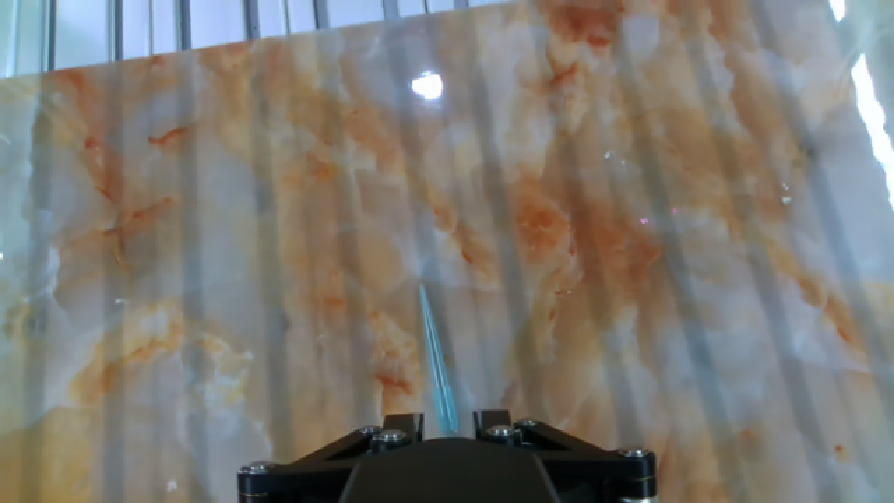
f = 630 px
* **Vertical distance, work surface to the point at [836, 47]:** 0cm
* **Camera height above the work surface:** 31cm
